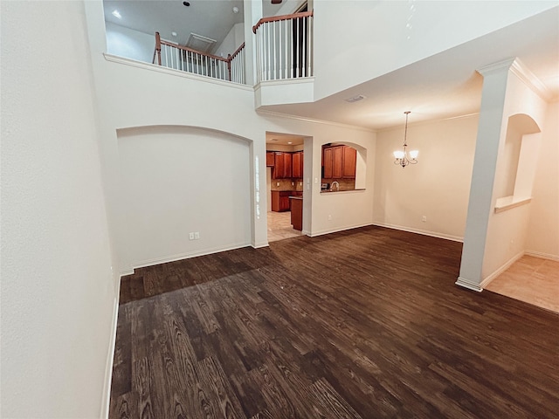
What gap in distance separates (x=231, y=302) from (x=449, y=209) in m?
5.00

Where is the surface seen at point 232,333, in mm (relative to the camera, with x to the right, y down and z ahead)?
(-436, 1161, 2127)

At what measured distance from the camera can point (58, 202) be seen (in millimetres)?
979

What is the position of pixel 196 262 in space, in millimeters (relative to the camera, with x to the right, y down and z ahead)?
(-1409, 892, 3852)

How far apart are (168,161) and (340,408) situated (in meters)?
3.73

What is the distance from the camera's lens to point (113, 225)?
3.18m

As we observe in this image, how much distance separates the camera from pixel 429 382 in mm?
1626

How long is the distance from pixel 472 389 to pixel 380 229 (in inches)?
187

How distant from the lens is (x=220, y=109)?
3.88 m

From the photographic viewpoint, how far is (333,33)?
130 inches

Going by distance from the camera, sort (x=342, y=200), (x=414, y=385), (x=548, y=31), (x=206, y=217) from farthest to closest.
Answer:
(x=342, y=200) > (x=206, y=217) > (x=548, y=31) > (x=414, y=385)

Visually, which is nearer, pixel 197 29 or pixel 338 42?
pixel 338 42

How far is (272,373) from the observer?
1.70 meters

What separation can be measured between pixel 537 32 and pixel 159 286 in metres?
4.75

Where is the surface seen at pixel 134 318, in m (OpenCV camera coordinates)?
(-1.50, 1.13, 2.37)

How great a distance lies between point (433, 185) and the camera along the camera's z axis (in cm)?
521

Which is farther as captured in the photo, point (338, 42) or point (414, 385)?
point (338, 42)

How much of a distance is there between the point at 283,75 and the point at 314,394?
15.7 ft

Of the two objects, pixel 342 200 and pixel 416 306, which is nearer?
pixel 416 306

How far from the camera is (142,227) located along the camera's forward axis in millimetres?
3580

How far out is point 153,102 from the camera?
3.32 metres

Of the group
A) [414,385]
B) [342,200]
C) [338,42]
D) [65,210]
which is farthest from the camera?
[342,200]

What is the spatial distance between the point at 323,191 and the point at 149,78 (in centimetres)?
401
